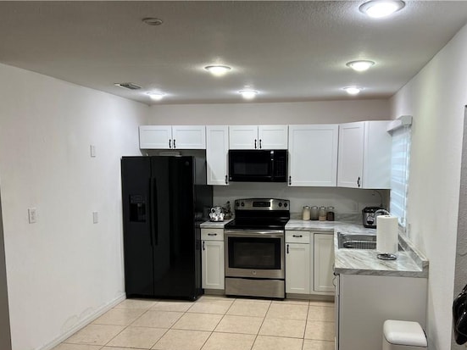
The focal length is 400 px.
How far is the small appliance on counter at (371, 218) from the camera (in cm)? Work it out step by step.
Endpoints: (361, 213), (388, 213)
True span ≈ 31.2 cm
Span in pixels = 388 - 361 = 27 px
Depth = focal length * true span / span in pixels = 400 * 31.2 / 27 = 462.2 cm
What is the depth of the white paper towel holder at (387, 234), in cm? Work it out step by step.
Endpoints: (387, 214), (387, 260)
True span ≈ 35.5 cm
Span in pixels = 260 - 214 = 46 px
Depth = focal length * true span / span in pixels = 400 * 35.5 / 46 = 308.7 cm
